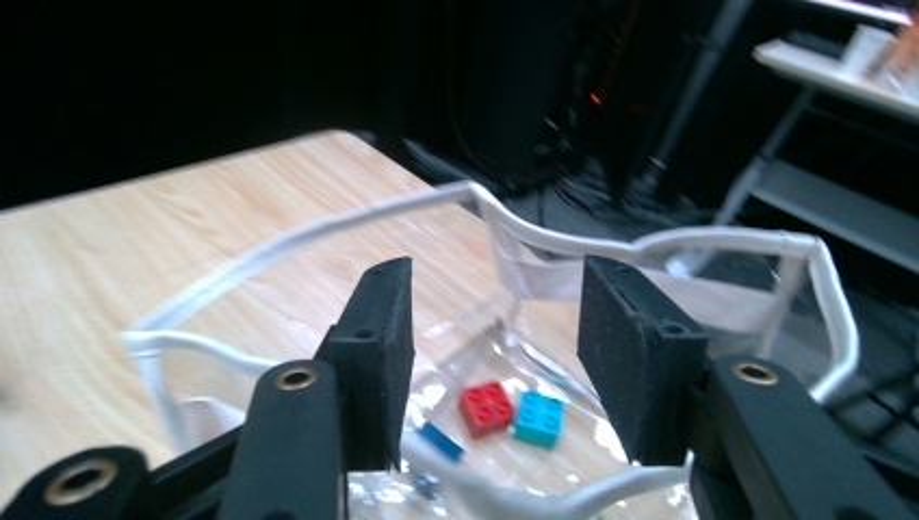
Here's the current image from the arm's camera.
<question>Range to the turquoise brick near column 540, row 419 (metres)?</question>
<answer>Somewhere near 0.334 metres.</answer>
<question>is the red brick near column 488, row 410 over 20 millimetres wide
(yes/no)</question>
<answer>Yes.</answer>
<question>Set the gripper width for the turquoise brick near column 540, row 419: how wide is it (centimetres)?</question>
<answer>I'd estimate 3.3 centimetres.</answer>
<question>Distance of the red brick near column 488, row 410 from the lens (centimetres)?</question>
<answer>Around 33.3 centimetres.</answer>
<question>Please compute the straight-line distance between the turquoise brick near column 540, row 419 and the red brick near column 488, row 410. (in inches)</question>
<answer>I get 1.5 inches.</answer>
